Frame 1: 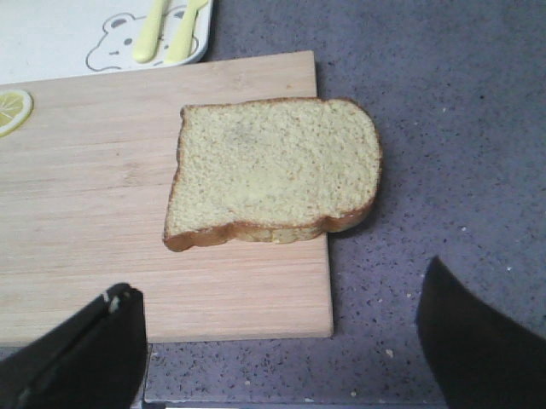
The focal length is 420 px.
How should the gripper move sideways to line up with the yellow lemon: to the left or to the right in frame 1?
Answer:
left
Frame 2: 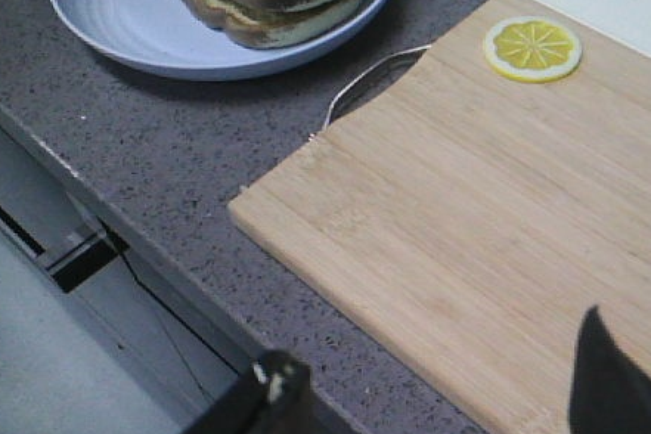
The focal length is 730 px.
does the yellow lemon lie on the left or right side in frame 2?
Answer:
right
